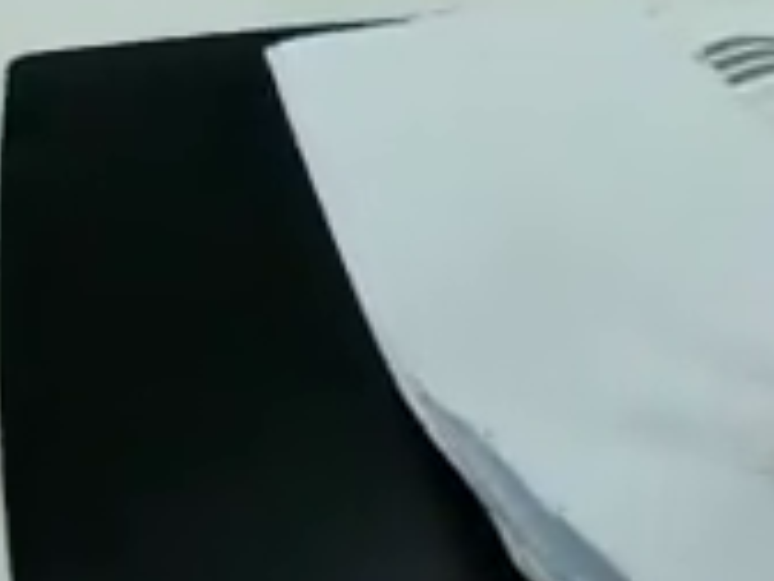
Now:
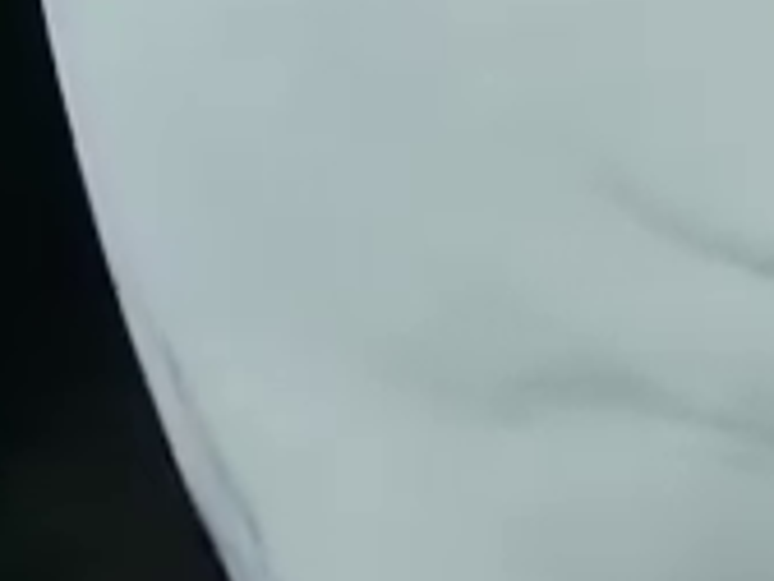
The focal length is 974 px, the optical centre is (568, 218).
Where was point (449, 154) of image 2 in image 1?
[580, 311]
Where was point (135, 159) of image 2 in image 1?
[393, 300]
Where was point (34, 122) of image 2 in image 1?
[324, 274]
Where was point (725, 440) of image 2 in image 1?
[734, 468]
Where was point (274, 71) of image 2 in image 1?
[473, 258]
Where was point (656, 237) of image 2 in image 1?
[700, 362]
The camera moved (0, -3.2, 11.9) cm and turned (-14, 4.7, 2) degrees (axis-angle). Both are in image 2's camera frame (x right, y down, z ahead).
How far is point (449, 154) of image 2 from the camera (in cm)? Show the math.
Same point in image 1: (580, 311)
Lens distortion: small
With the camera's turn undone = (580, 311) rotated by (14, -4.7, -2) degrees = (498, 72)
Shift in y = 72 - 154 = -82 px
Pixels from centre = 72 - 218 = -146 px
Depth = (focal length * move down - pixels from centre * move ahead) / shift = (974 * (-3.2) - (-146) * 11.9) / (-82) = (-3116.8 - (-1737.4)) / (-82) = -1379.4 / (-82) = 16.8 cm
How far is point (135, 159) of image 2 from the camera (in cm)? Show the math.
Same point in image 1: (393, 300)
Lens distortion: too large to triangulate
Depth ≈ 16.0 cm
